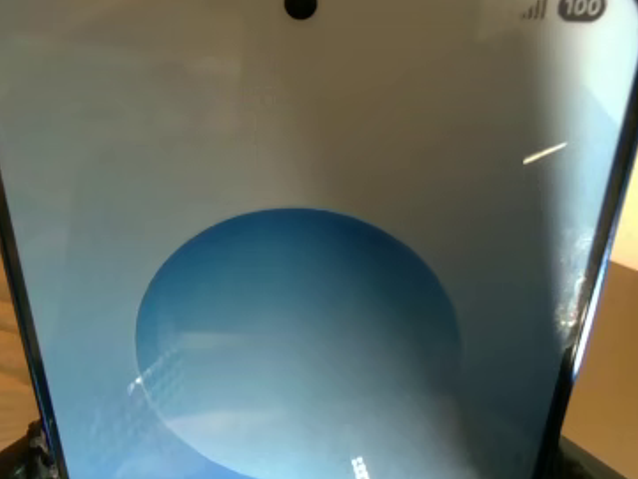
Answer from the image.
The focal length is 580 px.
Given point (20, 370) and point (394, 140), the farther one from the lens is point (20, 370).
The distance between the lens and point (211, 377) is 3.1 inches.
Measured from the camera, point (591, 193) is 2.7 inches away.
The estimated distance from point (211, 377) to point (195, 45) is 1.7 inches.
